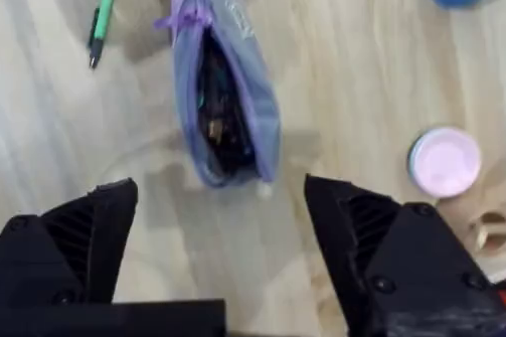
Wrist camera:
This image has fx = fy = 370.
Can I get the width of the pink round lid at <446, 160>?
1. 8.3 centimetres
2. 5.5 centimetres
1.
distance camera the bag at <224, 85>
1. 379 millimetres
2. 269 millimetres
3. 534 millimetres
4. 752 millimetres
1.
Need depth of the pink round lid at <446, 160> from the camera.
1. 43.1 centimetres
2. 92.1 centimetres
1.
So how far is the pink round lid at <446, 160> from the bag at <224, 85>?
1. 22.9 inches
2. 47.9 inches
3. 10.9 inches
3.
